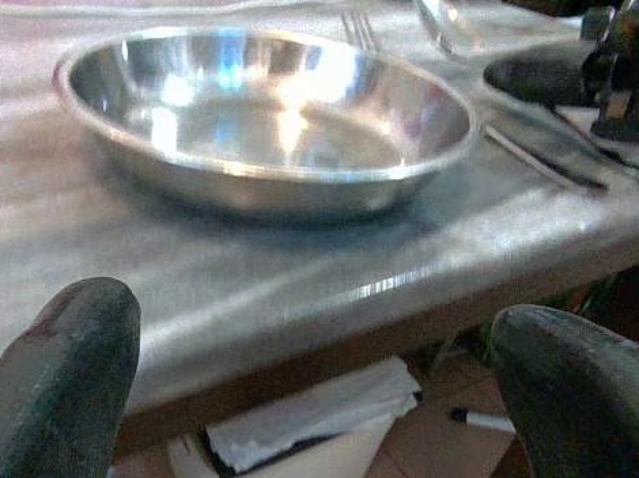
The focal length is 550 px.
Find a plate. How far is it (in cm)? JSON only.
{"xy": [267, 118], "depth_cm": 23.9}
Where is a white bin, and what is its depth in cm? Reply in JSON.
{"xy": [287, 446], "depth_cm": 67.4}
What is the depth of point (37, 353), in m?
0.071
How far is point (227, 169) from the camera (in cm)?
15.9
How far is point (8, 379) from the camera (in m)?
0.066
